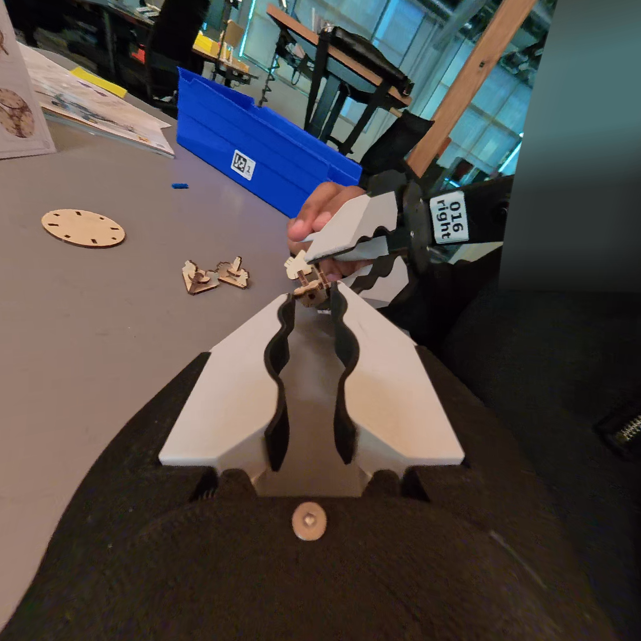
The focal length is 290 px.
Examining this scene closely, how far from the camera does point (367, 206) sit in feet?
0.571

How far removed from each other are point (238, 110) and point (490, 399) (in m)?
0.492

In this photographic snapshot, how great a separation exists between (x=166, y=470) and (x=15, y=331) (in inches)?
6.48

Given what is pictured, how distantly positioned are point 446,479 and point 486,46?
3092 mm

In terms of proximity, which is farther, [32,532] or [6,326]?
[6,326]

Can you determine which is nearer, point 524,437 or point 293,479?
point 293,479

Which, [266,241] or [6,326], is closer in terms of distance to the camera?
[6,326]

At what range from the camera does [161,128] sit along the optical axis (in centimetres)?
51.5

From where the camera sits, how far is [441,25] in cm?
506.3

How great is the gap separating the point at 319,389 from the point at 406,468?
171 mm

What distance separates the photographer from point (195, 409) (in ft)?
0.242

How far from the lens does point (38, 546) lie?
104 millimetres

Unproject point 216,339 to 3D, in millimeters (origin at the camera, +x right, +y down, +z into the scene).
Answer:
(-78, 15, 218)

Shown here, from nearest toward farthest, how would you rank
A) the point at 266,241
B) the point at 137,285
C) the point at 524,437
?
the point at 524,437, the point at 137,285, the point at 266,241

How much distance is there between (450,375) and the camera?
8.7 cm

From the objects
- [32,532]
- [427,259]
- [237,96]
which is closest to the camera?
[32,532]

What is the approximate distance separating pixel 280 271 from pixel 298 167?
19.8 centimetres

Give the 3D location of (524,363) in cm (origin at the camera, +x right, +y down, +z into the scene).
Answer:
(15.4, 3.3, 22.5)

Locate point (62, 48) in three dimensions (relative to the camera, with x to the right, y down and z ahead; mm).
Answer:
(-1882, -1974, 2094)

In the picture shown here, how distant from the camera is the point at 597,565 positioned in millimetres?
146

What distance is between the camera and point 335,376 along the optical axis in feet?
0.825

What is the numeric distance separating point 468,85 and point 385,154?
998 millimetres

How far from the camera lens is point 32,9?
164.4 cm
